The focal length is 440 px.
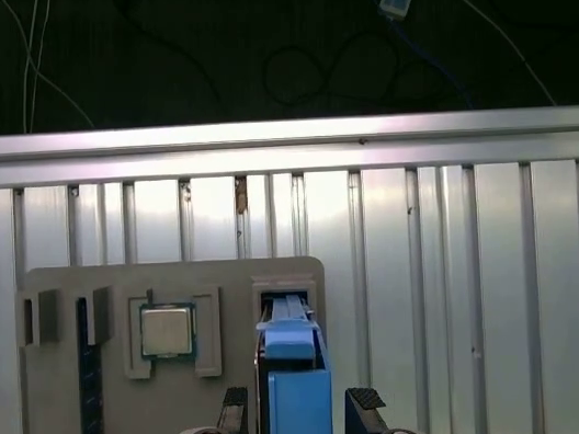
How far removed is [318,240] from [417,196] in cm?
7.7

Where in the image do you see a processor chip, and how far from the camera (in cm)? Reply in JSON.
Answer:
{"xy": [168, 332], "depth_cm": 27.6}

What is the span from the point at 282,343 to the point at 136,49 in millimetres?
1192

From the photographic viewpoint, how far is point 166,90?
1143 mm

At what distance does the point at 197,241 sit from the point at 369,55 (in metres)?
0.998

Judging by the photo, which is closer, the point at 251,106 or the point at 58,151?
the point at 58,151

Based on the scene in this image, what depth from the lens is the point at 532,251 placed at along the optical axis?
30.9cm

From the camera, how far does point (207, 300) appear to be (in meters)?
0.282

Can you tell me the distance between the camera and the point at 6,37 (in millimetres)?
1153

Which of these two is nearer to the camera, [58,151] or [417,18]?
[58,151]

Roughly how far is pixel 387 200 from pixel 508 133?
9.7 centimetres

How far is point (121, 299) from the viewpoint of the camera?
0.285 m

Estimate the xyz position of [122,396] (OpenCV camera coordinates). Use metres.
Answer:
(-0.114, 0.122, 0.285)

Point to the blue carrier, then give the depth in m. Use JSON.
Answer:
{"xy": [298, 401], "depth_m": 0.140}

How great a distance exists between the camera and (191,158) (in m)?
0.306

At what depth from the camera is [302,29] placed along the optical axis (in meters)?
1.159

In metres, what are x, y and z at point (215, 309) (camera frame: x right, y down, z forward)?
(-0.048, 0.061, 0.280)

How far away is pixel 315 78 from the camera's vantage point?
1151 mm
